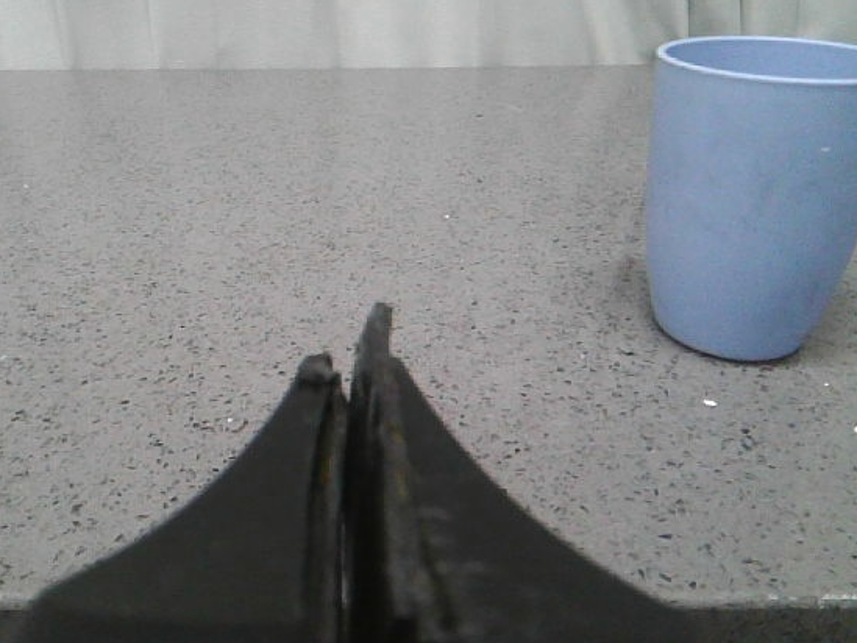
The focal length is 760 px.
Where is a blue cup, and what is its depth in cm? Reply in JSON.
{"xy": [753, 169], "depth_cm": 24.2}
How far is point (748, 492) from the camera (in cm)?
21.9
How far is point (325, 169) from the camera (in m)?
0.49
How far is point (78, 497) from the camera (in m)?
0.22
